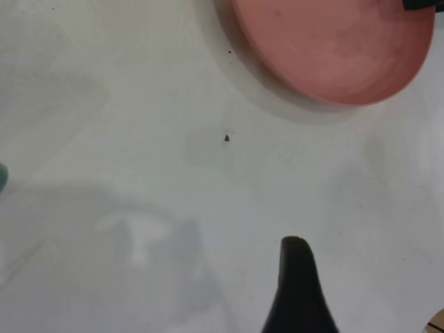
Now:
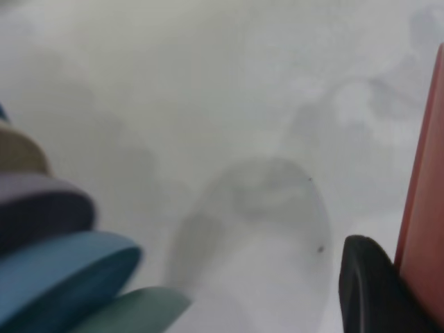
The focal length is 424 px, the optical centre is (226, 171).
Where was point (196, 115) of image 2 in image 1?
out of view
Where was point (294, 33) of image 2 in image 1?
out of view
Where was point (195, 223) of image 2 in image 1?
[74, 82]
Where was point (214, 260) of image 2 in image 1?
[96, 132]
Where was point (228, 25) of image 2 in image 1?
out of view
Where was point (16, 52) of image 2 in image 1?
out of view
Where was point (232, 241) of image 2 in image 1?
[123, 113]
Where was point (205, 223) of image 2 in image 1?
[87, 84]
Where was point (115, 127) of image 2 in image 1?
out of view
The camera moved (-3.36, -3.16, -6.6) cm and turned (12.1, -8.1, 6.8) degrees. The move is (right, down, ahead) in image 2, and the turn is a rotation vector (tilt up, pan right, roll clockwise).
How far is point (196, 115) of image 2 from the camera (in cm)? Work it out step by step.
In image 1: out of view, so can't triangulate
Depth by eye ≈ 38.6 cm
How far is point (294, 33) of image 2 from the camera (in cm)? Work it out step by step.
In image 1: out of view, so can't triangulate
Depth by eye ≈ 44.4 cm
